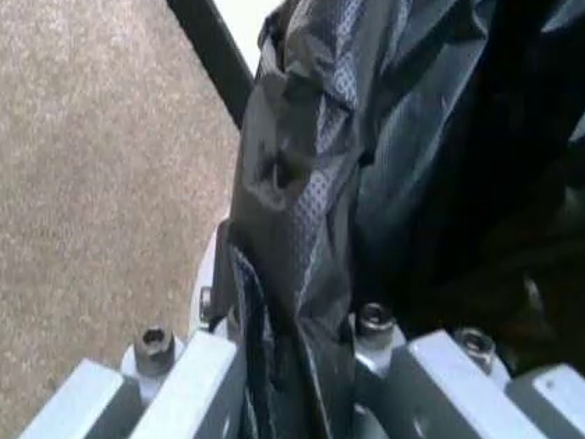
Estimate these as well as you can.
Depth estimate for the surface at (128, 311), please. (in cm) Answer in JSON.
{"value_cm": 41.9}
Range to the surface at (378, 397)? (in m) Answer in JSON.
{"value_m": 0.096}
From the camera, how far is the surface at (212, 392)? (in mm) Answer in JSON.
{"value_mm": 75}
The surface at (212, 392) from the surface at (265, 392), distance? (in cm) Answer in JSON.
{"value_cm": 2.0}
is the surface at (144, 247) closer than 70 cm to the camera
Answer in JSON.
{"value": true}
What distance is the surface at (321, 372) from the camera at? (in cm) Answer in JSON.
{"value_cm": 9.0}
